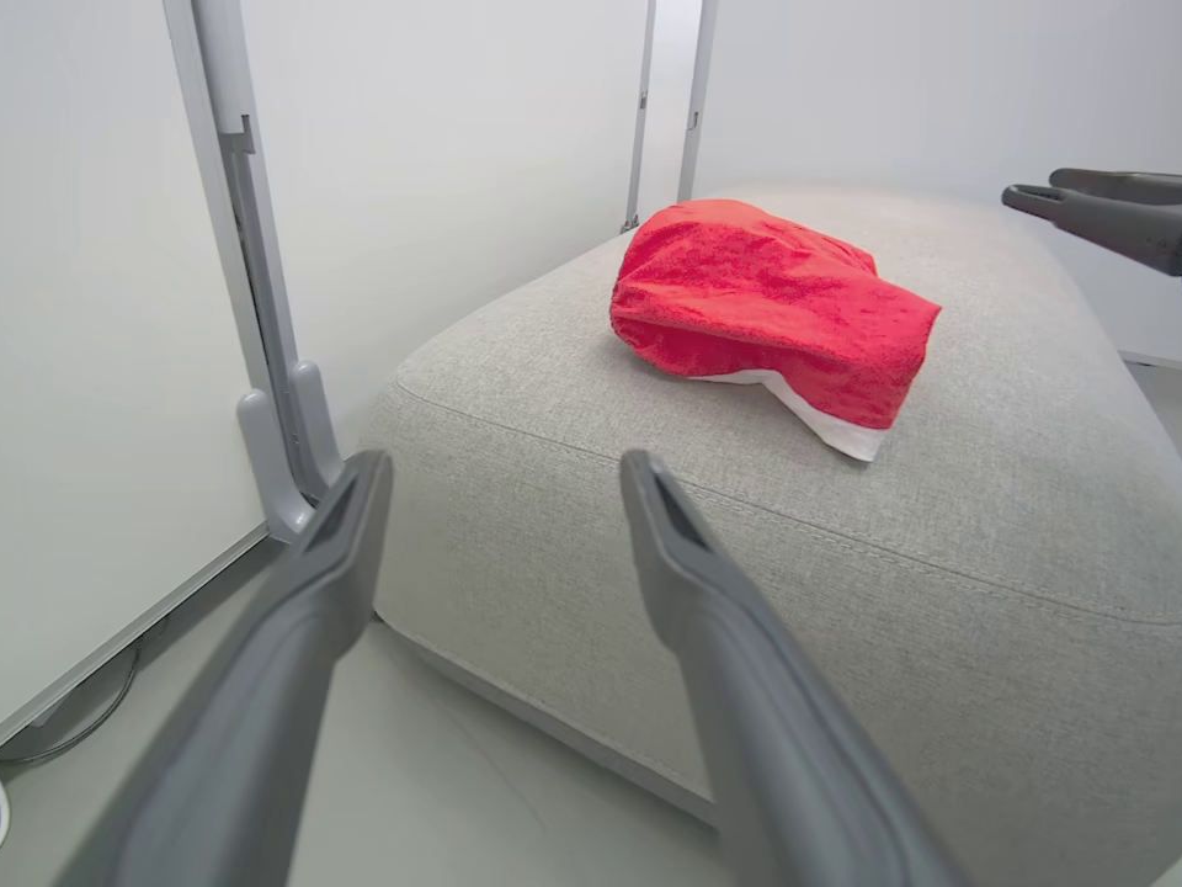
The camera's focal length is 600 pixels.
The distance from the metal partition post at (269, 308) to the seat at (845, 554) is 57.9 cm.
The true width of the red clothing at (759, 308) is 11.0 cm.
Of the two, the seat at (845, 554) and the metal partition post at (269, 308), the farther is the metal partition post.
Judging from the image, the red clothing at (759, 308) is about 18.7 cm long.
